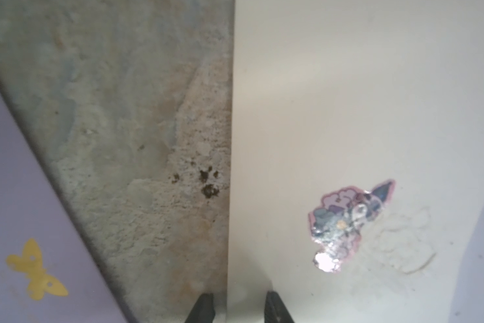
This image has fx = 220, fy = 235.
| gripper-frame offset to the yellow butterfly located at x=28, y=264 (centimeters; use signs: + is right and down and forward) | [-8, -2, 0] |
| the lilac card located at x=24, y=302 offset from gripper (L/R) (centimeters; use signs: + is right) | -9 |
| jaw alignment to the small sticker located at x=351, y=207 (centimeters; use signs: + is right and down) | [4, -4] |
